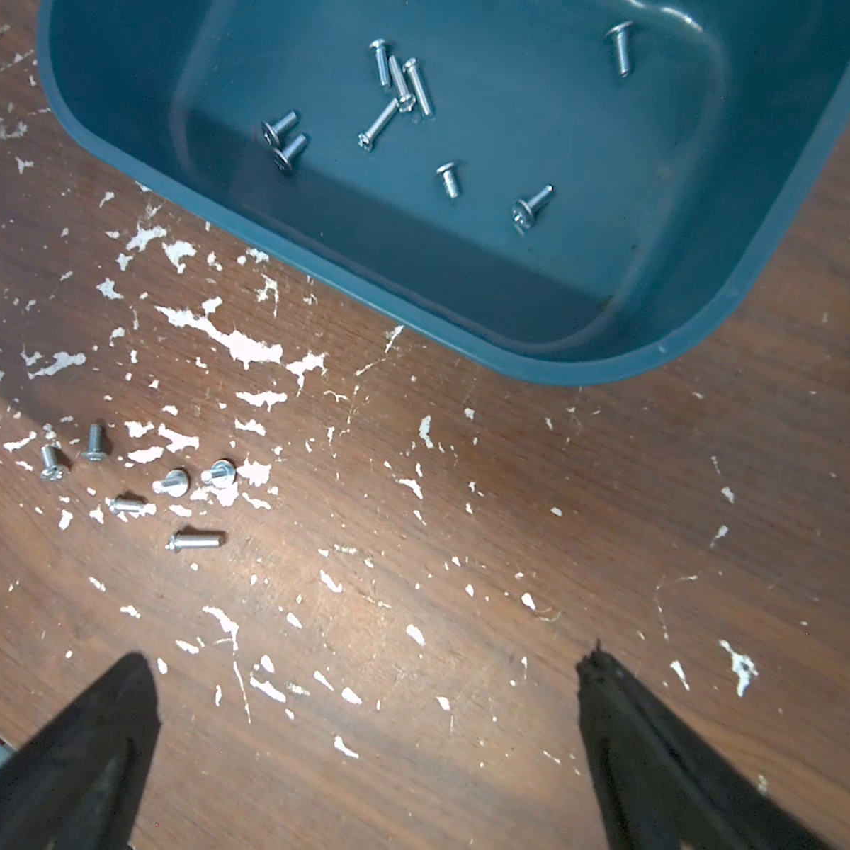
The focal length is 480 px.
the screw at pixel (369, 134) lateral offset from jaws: right 0.2cm
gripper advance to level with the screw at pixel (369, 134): 17.1cm
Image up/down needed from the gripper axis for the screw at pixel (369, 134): up
